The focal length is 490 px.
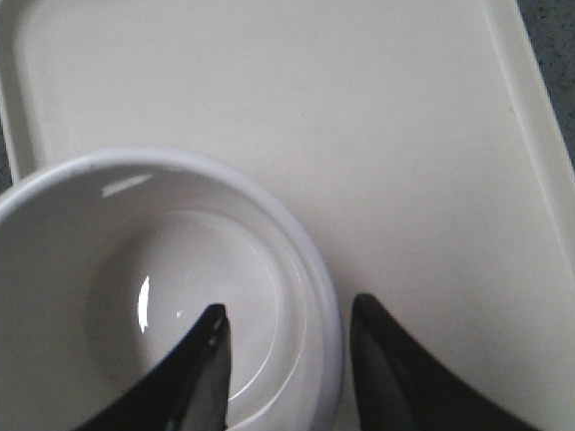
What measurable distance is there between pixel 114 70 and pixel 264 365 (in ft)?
0.445

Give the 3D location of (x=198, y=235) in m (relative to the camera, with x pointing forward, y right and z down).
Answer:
(0.199, -0.036, 0.008)

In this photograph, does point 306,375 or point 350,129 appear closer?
point 306,375

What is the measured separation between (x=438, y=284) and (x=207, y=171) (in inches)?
4.94

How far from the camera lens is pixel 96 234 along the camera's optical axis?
16.6 centimetres

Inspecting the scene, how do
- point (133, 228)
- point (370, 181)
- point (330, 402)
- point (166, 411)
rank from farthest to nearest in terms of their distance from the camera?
point (370, 181) → point (133, 228) → point (330, 402) → point (166, 411)

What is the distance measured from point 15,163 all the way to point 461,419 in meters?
0.190

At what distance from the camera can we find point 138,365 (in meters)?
0.192

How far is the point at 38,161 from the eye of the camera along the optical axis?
197 mm

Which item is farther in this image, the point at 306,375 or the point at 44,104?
the point at 44,104

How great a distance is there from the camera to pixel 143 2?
0.685 ft

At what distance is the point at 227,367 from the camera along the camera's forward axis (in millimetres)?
104

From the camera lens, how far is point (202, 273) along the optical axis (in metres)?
0.198

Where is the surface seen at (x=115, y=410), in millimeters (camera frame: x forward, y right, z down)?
(73, -25, 28)

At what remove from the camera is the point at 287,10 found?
0.213 metres

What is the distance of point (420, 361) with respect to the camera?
0.277ft

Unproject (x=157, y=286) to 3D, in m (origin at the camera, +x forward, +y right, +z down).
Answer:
(0.196, -0.052, 0.028)

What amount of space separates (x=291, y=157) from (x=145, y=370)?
0.103m

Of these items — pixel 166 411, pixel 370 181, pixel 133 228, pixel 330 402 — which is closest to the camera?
pixel 166 411

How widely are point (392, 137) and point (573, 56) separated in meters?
0.093

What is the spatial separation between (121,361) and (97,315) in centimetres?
2.0

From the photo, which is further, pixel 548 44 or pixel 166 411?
pixel 548 44

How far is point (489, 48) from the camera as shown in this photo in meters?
0.217
